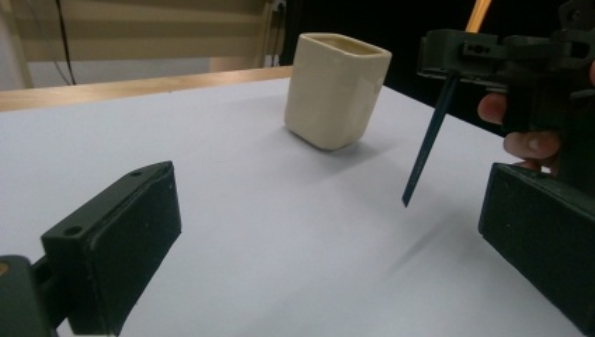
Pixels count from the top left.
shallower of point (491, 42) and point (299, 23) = point (491, 42)
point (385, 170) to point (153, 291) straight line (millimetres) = 252
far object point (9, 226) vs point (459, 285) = point (459, 285)
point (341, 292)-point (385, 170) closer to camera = point (341, 292)
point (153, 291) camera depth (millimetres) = 172
